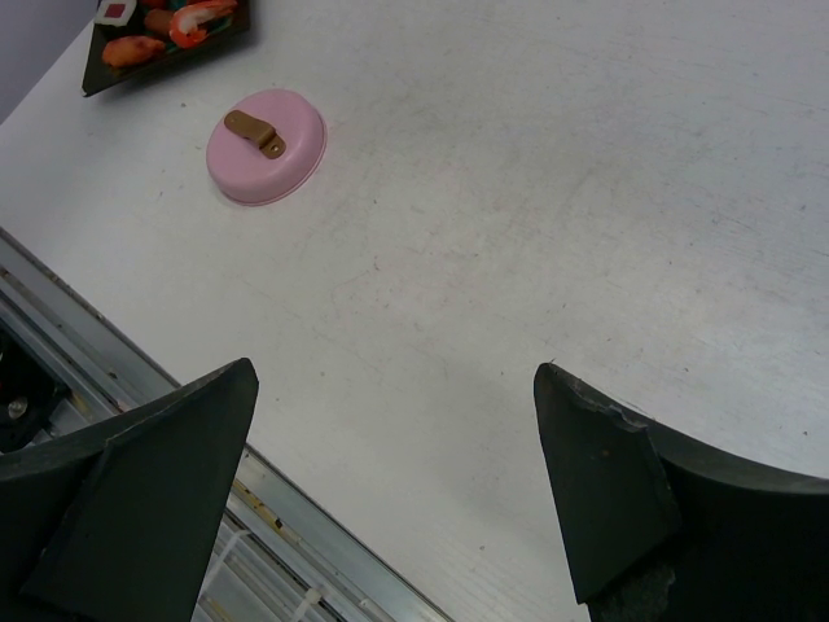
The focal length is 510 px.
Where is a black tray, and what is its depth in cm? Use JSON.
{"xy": [99, 77], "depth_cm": 53.4}
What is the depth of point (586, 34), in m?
0.394
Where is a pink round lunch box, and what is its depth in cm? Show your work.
Location: (266, 148)
Edges: (222, 191), (309, 104)
Apparent span = sqrt((309 - 222)^2 + (191 - 104)^2) = 123 px
Real span ≈ 10.5 cm
Depth = focal length * real span / apparent span = 510 * 10.5 / 123 = 43.5 cm
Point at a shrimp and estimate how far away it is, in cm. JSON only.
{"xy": [185, 33], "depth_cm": 50.4}
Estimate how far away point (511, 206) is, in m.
0.361
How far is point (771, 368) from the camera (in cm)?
27.8
